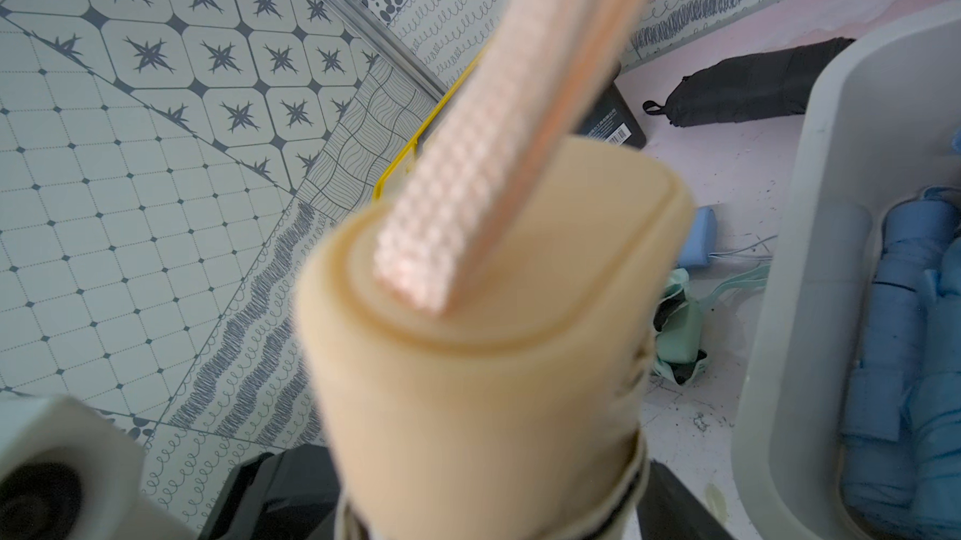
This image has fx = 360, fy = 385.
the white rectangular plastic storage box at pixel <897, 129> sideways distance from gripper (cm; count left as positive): -18.4
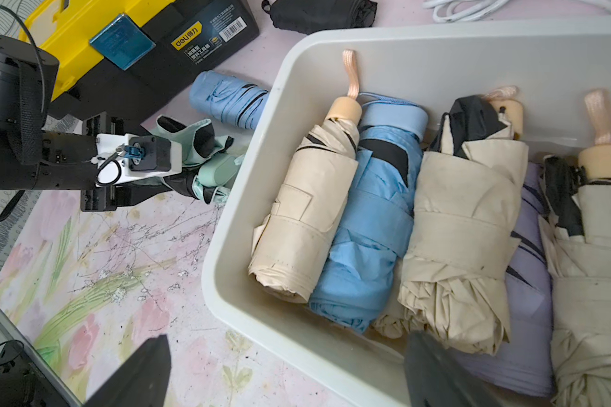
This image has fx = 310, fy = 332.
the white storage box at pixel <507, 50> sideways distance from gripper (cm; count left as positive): -13.6
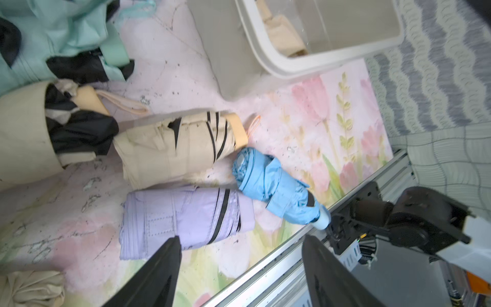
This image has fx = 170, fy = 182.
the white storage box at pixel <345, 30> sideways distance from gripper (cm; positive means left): -19.4
